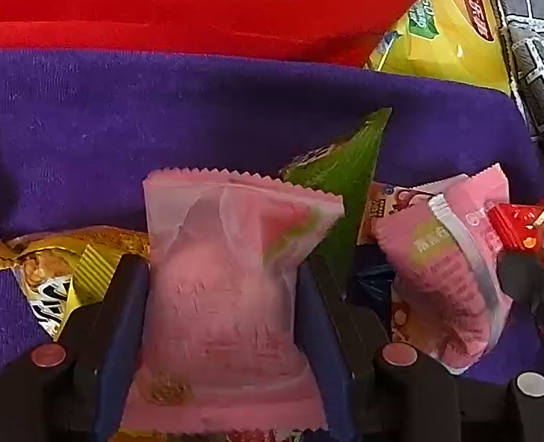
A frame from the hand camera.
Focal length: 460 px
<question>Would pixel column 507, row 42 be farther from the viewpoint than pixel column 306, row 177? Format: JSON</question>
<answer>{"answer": true}</answer>
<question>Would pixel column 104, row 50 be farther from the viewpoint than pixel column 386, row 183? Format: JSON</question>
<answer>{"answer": false}</answer>
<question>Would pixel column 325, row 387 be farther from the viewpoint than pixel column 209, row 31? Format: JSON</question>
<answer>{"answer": false}</answer>
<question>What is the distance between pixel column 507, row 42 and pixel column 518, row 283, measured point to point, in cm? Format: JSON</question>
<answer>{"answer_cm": 21}</answer>
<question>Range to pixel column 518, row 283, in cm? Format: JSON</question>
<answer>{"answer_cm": 16}</answer>
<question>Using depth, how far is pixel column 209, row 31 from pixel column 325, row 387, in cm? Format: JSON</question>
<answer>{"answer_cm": 15}</answer>
